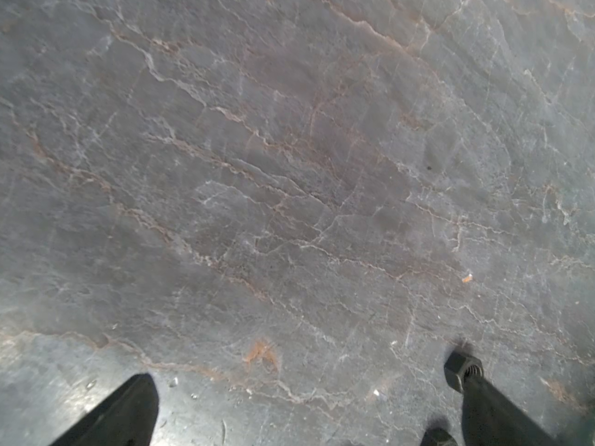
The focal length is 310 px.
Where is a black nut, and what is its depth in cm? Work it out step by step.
Location: (461, 367)
Edges: (446, 381), (475, 358)
Size in pixels = sqrt((475 - 446)^2 + (381 - 358)^2) = 37 px
Physical size ≈ 2.2 cm
Distance from the camera = focal length * physical size / size in pixels = 310 * 2.2 / 37 = 18.4 cm
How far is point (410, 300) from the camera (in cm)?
18.6
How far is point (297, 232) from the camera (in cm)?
16.0
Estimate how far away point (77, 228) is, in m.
0.126
